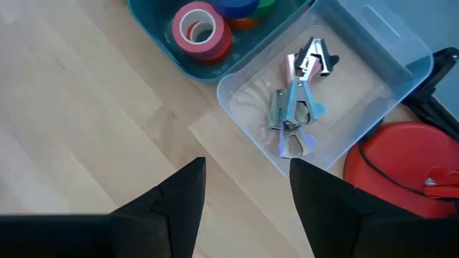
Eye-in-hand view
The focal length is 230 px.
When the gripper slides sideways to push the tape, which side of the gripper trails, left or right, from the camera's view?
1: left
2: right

2

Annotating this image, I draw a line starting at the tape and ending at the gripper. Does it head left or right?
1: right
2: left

1

